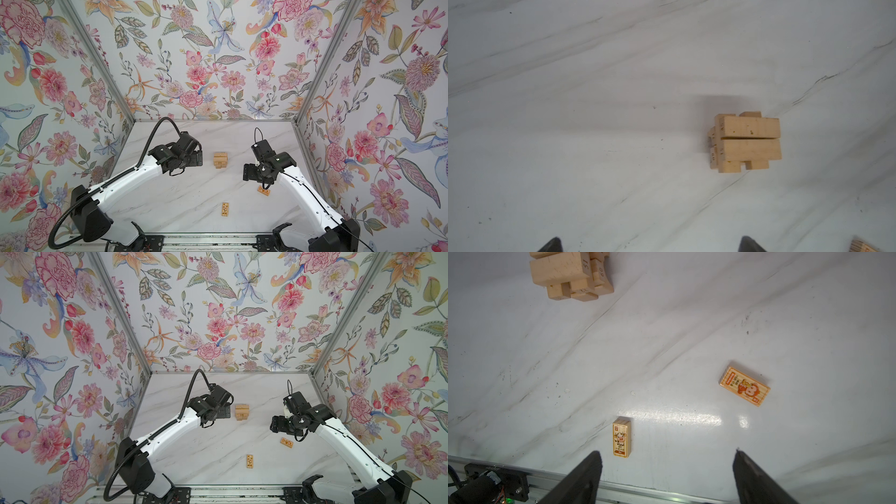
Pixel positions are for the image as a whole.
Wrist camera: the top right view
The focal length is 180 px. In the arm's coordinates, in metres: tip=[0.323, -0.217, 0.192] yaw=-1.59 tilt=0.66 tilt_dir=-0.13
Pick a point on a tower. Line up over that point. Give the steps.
Tower: at (748, 142)
Going straight down, the gripper lands at: (639, 205)
Error right in the picture ≈ 0.137 m
Error up in the picture ≈ 0.079 m
Picture right, in the arm's axes = (cos(yaw), sin(yaw)) = (cos(-1.59), sin(-1.59)) = (-0.019, -1.000)
Picture up, in the arm's axes = (-sin(yaw), cos(yaw)) = (1.000, -0.019)
Move = error right · picture right + error up · picture up = 0.137 · (-0.019, -1.000) + 0.079 · (1.000, -0.019) = (0.076, -0.139) m
Target = tip + move = (0.323, -0.217) + (0.076, -0.139) = (0.399, -0.356) m
Distance to move = √(0.076² + (-0.139)²) = 0.158 m
Already lined up (within 0.02 m)? 0.158 ≥ 0.02, so no
